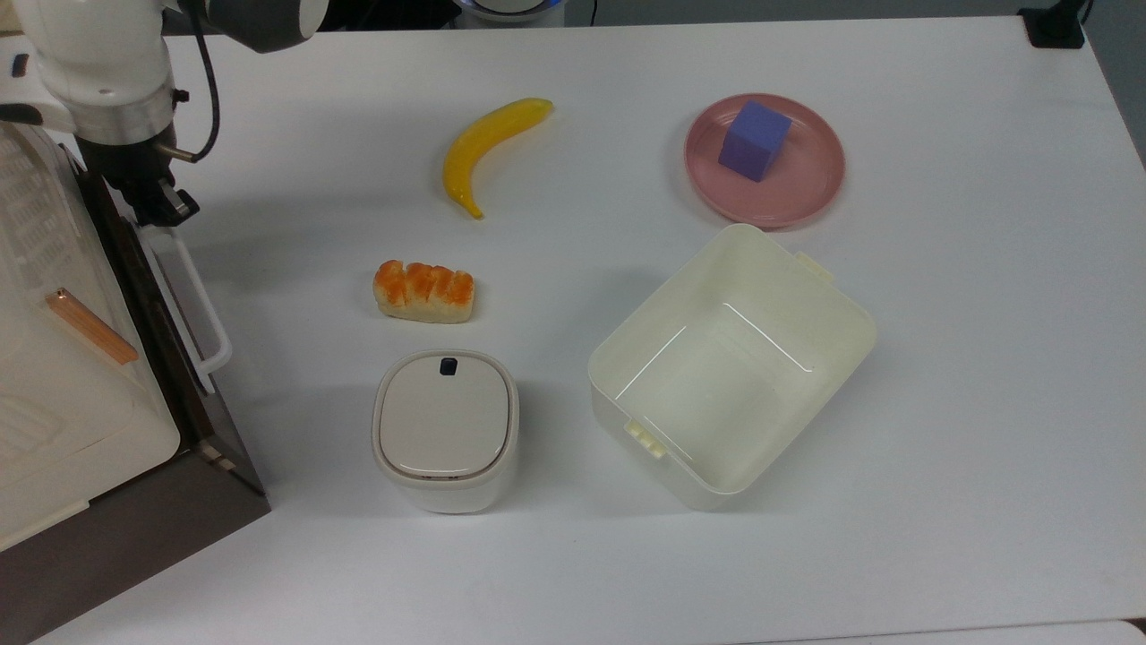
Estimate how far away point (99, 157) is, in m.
0.637
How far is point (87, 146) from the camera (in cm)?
63.2
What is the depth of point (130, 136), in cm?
60.7
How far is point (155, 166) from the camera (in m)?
0.664
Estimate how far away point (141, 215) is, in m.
0.755
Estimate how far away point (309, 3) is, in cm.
58.2
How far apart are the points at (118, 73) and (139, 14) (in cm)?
5.1
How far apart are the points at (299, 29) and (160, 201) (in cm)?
25.9
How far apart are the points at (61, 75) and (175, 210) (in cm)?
16.8
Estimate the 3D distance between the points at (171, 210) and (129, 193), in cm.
4.6
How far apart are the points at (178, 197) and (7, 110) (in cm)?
14.5
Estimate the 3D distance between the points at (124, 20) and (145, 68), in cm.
5.6
